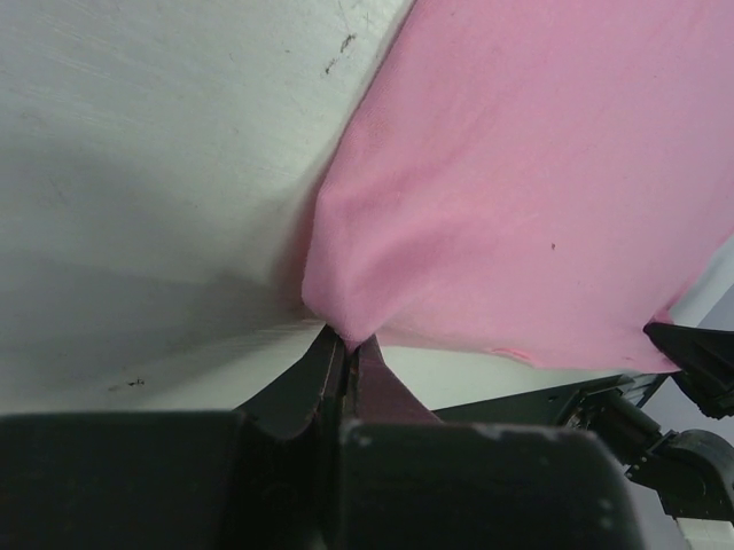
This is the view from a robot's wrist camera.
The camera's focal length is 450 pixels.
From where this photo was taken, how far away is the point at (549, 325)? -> 281 millimeters.
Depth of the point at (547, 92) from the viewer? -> 155 millimeters.
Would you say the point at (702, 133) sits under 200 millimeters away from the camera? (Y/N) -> N.
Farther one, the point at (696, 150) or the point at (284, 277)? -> The point at (696, 150).
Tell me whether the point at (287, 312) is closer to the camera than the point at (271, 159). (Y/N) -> N.
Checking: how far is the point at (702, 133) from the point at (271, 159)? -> 265 millimeters.
